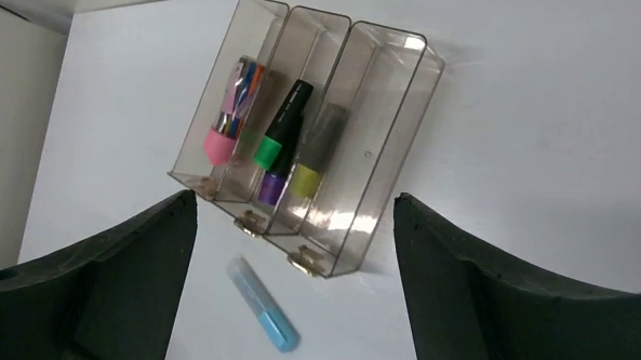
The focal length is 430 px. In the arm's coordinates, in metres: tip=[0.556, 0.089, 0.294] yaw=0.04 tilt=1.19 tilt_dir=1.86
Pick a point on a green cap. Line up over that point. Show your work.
Green cap: at (268, 149)
Spot straight below the gripper: (468, 231)
Gap right in the picture ≈ -0.194 m
Gap up in the picture ≈ 0.091 m
Picture right, in the arm's axes = (cos(yaw), sin(yaw)) = (cos(0.04), sin(0.04)) = (0.999, 0.040)
Picture up, in the arm's axes = (-sin(yaw), cos(yaw)) = (-0.040, 0.999)
Move = gap right · picture right + gap up · picture up = -0.194 · (0.999, 0.040) + 0.091 · (-0.040, 0.999) = (-0.197, 0.083) m
New position = tip + move = (0.556, 0.089) + (-0.197, 0.083) = (0.359, 0.172) m
Distance to move = √((-0.197)² + 0.083²) = 0.214 m
Lined up before moving (within 0.02 m)? 0.214 ≥ 0.02, so no
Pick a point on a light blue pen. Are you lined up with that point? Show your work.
Light blue pen: at (284, 337)
Spot straight below the gripper: (468, 231)
Gap right in the picture ≈ -0.187 m
Gap up in the picture ≈ -0.104 m
Picture right, in the arm's axes = (cos(yaw), sin(yaw)) = (cos(0.04), sin(0.04)) = (0.999, 0.040)
Picture up, in the arm's axes = (-sin(yaw), cos(yaw)) = (-0.040, 0.999)
Move = gap right · picture right + gap up · picture up = -0.187 · (0.999, 0.040) + (-0.104) · (-0.040, 0.999) = (-0.183, -0.111) m
New position = tip + move = (0.556, 0.089) + (-0.183, -0.111) = (0.373, -0.022) m
Distance to move = √((-0.183)² + (-0.111)²) = 0.214 m
Lined up (within 0.02 m)? 0.214 ≥ 0.02, so no
